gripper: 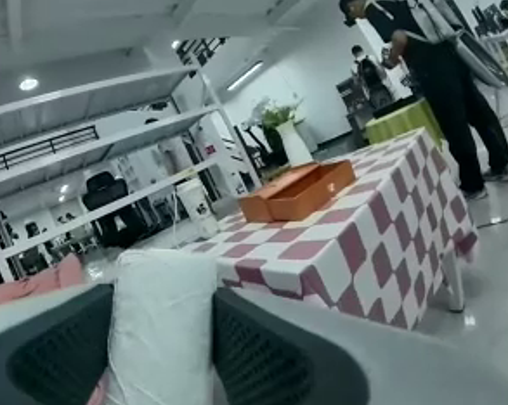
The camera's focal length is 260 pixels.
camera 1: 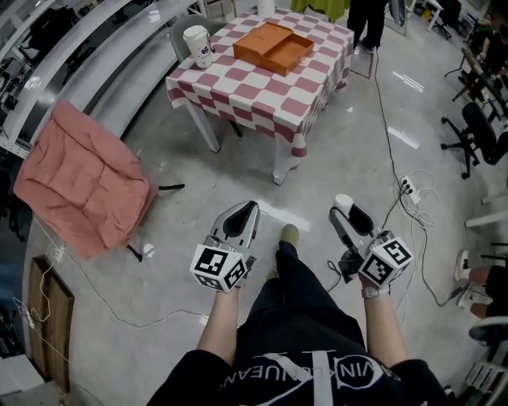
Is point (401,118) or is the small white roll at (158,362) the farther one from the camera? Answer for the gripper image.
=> The more distant is point (401,118).
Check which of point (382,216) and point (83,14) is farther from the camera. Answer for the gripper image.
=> Point (83,14) is the more distant one.
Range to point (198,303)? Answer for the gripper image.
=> Point (198,303) sits about 99 mm away.
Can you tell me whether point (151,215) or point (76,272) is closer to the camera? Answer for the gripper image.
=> Point (76,272) is nearer the lens.
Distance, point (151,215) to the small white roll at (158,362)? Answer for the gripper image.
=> About 5800 mm apart.
